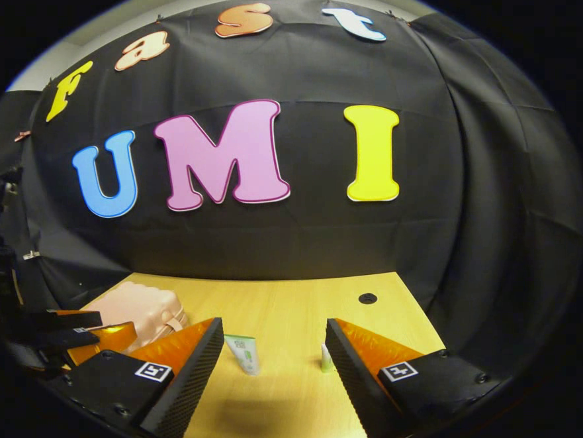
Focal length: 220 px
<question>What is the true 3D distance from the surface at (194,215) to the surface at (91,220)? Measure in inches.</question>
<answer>approximately 20in</answer>
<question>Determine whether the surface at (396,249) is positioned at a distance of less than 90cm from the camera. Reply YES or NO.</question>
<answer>YES</answer>
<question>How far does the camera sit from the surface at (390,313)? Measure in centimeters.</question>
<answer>approximately 47cm</answer>
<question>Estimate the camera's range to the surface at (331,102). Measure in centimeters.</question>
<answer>approximately 48cm</answer>
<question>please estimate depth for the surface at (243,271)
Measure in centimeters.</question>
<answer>approximately 68cm</answer>
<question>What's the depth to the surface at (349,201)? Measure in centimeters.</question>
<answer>approximately 58cm</answer>
